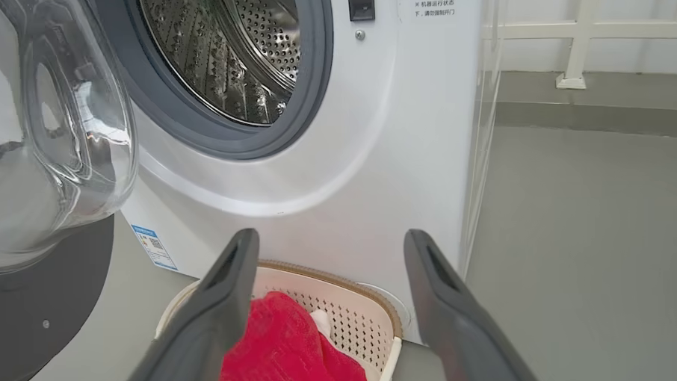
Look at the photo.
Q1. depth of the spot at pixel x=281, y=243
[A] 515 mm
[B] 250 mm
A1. A

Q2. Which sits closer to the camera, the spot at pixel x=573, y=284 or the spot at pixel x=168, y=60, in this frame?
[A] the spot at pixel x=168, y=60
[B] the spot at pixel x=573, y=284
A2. A

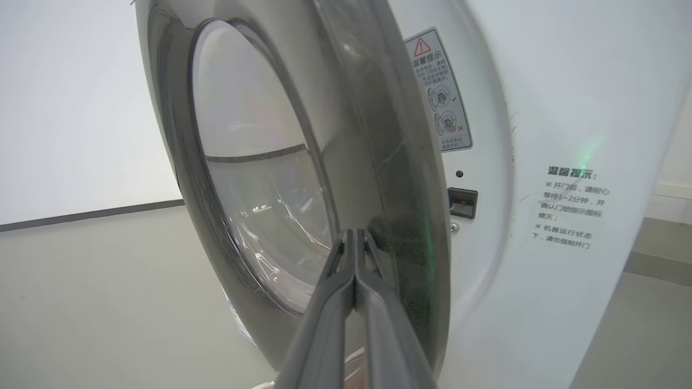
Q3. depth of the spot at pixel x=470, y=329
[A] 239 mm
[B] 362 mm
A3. A

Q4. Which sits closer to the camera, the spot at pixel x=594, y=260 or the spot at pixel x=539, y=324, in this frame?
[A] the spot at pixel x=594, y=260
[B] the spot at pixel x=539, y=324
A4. A

